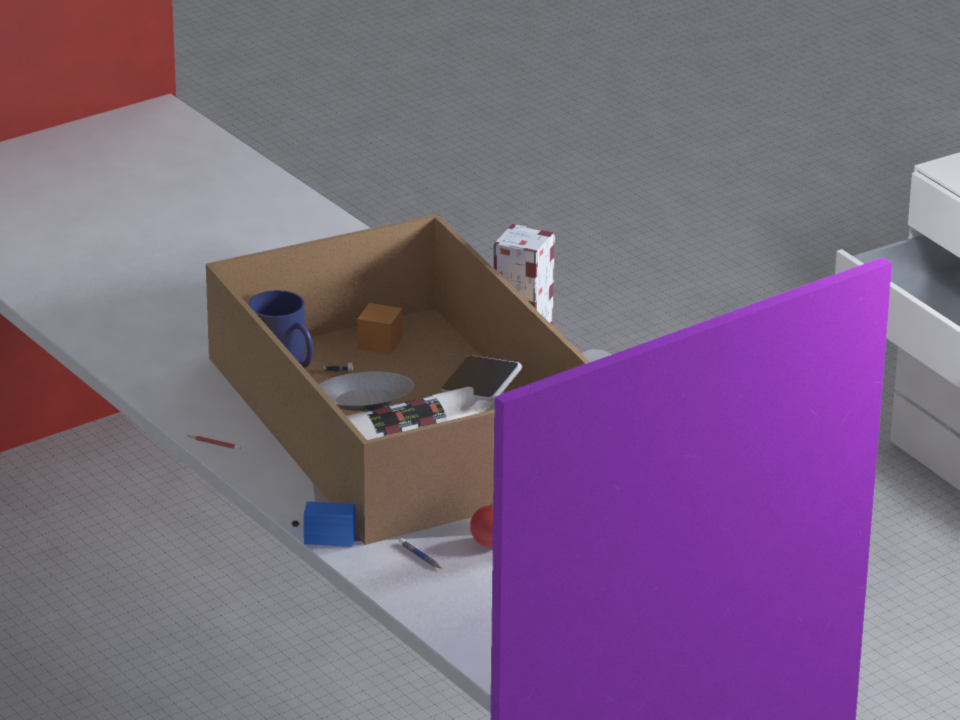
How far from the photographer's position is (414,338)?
535.1 centimetres

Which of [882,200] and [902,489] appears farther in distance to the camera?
[882,200]

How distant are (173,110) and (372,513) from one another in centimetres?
149.6

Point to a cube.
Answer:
[380, 328]

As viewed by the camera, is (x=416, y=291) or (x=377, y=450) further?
(x=416, y=291)

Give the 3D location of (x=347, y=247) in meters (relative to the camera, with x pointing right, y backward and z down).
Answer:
(-0.210, -5.305, -0.178)

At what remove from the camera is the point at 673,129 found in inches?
294.58

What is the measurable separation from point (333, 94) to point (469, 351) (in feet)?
7.889

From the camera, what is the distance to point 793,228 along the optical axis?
7071mm

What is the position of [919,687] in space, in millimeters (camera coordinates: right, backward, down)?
(738, -5623, 550)

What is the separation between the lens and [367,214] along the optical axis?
710.9 cm

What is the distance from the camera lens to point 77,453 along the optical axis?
6.253 meters

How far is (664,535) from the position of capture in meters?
4.529

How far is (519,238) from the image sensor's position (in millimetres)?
5205

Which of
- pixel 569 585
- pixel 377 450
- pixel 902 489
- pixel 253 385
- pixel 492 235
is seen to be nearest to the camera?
pixel 569 585

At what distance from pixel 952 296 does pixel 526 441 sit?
197.0cm

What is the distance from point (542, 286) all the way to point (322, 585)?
0.907 metres

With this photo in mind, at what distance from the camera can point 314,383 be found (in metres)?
4.891

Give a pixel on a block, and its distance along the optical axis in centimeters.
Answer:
(329, 524), 480.5 centimeters
